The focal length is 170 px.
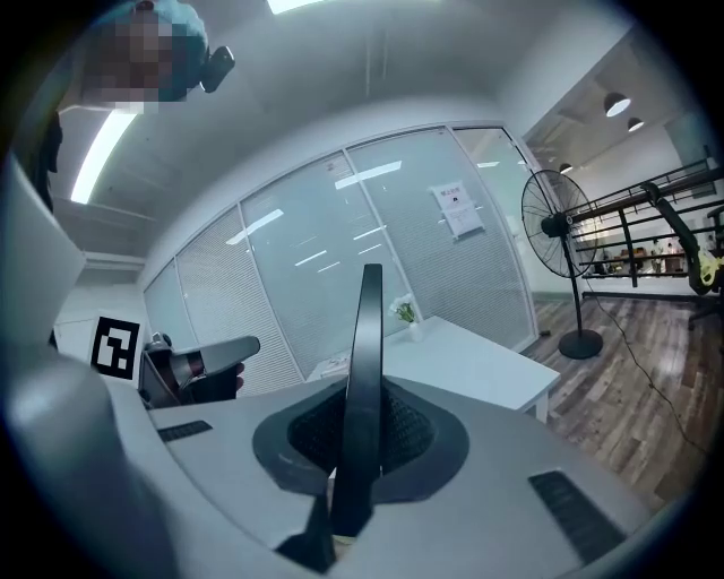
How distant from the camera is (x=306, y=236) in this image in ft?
4.25

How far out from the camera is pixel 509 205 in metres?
1.25

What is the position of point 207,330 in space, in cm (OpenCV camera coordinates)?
(-156.9, 41.1, 133.2)

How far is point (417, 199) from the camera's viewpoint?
4.152ft

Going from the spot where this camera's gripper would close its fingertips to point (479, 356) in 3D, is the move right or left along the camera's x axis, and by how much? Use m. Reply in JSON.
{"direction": "right", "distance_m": 0.434}

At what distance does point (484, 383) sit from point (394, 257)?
3.339 feet

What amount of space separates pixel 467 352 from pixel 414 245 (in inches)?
35.10

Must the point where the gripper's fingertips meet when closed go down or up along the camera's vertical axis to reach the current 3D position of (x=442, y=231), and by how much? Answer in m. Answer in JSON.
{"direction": "up", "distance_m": 0.525}

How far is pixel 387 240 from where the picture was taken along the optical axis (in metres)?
1.27

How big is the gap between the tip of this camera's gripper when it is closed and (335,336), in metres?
1.25

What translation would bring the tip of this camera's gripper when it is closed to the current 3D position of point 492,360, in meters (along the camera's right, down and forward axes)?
(0.450, 0.190, 0.377)

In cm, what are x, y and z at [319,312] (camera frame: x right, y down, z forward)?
(-34.8, 17.9, 130.0)

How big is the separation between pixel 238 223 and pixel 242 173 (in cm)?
56.4

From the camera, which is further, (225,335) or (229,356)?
(225,335)

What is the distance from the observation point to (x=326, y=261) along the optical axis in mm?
1294

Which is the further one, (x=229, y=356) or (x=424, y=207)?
(x=424, y=207)

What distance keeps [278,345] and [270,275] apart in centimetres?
58.8

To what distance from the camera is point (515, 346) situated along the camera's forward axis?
4.103 feet

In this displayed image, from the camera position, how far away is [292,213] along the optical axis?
1297 millimetres

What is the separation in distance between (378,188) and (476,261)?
1.01m

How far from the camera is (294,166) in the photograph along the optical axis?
127.5 centimetres

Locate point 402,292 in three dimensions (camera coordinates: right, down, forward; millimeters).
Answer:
(289, 19, 1279)

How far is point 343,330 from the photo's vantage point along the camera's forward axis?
1297mm

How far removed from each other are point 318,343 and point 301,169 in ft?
5.00

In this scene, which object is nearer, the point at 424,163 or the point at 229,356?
the point at 229,356
